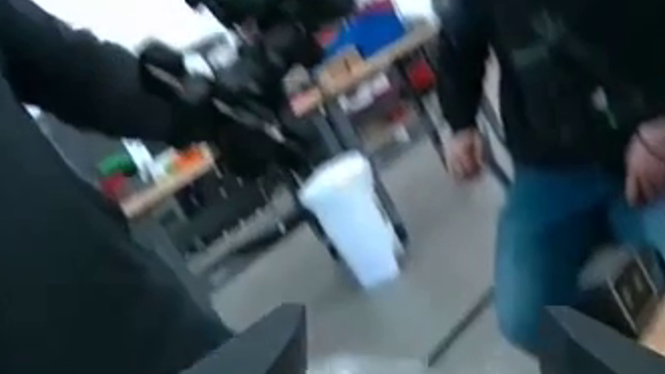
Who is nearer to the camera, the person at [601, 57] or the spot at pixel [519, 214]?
the person at [601, 57]
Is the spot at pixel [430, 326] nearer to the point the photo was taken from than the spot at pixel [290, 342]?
no
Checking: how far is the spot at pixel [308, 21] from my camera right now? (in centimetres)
65.7 centimetres
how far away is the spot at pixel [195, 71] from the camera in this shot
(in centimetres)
63.5 centimetres
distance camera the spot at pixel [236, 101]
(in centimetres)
62.6 centimetres
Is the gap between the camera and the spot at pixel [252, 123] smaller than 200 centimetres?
yes
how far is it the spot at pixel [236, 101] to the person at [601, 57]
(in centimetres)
51.2 centimetres
